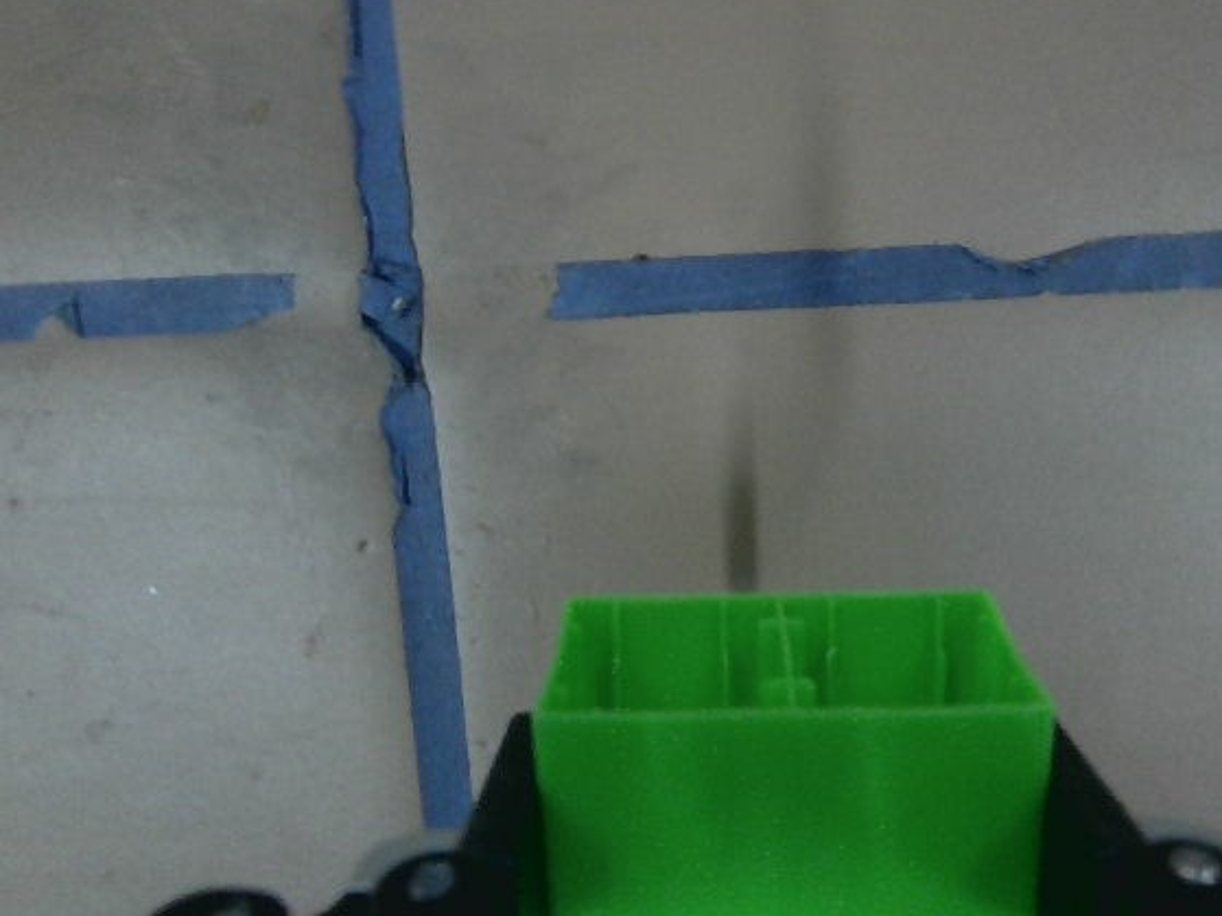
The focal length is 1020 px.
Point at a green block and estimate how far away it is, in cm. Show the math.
Location: (750, 753)
Opposite edges: (536, 754), (1050, 754)
Span in pixels = 1050 − 536 = 514 px
True span ≈ 6.2 cm
Distance = focal length × true span ÷ span in pixels = 1020 × 6.2 ÷ 514 = 12.3 cm
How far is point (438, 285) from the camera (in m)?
0.181
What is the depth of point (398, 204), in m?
0.178
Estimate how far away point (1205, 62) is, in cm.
17.6
